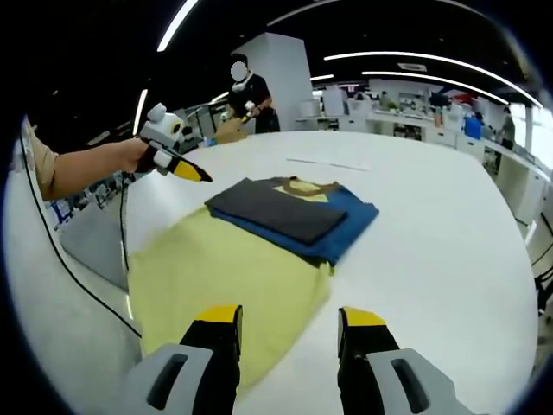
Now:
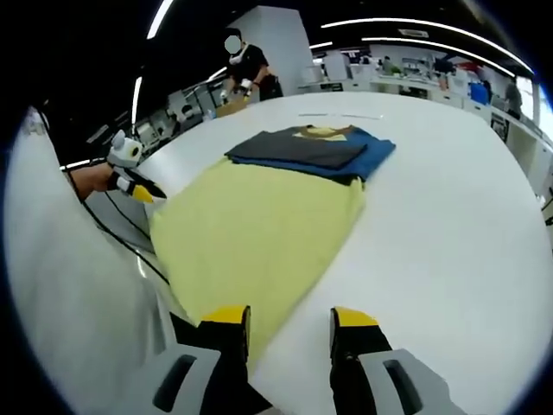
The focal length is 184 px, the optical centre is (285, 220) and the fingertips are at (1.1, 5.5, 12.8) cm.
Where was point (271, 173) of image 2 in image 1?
[244, 237]
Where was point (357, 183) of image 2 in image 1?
[325, 268]
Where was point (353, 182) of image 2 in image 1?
[322, 266]
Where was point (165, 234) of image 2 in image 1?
[140, 285]
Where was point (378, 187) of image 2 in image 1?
[349, 267]
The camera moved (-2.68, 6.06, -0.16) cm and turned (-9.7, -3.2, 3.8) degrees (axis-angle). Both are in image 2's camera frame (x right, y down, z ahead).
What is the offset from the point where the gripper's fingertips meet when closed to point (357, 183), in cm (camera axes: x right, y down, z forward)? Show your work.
In image 1: (325, 268)
Lens distortion: too large to triangulate
Estimated depth ≈ 20.7 cm
Right of the camera ≈ 8.7 cm
Down from the camera ≈ -4.5 cm
From the fingertips = (right, down, depth) − fingertips = (8.7, -4.5, 20.7) − (1.1, 5.5, 12.8) = (7.6, -10.0, 7.9) cm
Between the fingers? no
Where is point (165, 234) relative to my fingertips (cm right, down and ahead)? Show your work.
In image 1: (140, 285)
Lens distortion: too large to triangulate
Estimated depth ≈ 26.6 cm
Right of the camera ≈ -20.5 cm
Down from the camera ≈ 2.4 cm
From the fingertips = (right, down, depth) − fingertips = (-20.5, 2.4, 26.6) − (1.1, 5.5, 12.8) = (-21.6, -3.1, 13.8) cm
Between the fingers? no
